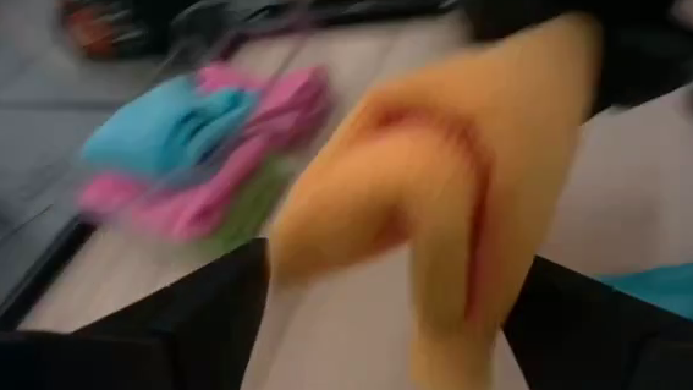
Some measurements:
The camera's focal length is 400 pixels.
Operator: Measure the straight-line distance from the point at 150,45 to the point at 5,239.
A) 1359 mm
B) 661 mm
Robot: A
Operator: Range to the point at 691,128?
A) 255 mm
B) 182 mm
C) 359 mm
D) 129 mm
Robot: A
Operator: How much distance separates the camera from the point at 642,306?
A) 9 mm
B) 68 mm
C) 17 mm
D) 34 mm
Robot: B
